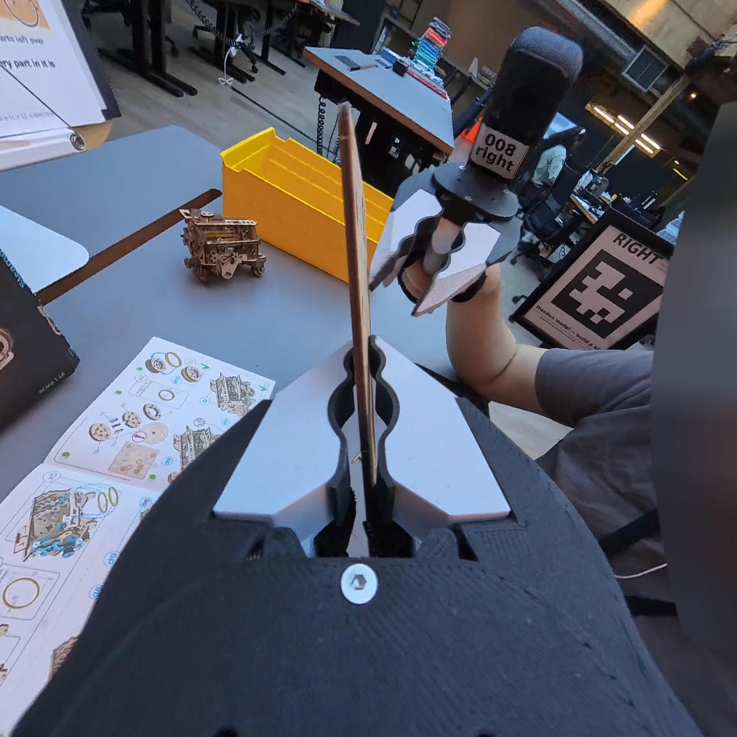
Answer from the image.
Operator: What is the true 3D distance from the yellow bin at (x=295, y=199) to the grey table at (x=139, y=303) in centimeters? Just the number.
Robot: 25.9
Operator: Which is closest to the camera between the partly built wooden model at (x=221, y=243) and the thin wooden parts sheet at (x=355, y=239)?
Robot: thin wooden parts sheet
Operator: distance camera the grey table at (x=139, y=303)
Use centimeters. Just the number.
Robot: 36.4
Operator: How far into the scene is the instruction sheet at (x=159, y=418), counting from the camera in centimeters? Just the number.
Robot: 29.7
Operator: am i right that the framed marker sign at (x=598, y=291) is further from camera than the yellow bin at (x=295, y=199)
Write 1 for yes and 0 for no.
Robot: 1
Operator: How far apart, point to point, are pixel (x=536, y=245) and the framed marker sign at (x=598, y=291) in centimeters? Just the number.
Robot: 350.0
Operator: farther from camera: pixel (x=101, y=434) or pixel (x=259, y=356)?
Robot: pixel (x=259, y=356)
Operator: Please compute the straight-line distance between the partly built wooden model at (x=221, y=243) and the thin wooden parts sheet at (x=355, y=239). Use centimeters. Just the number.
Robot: 37.6
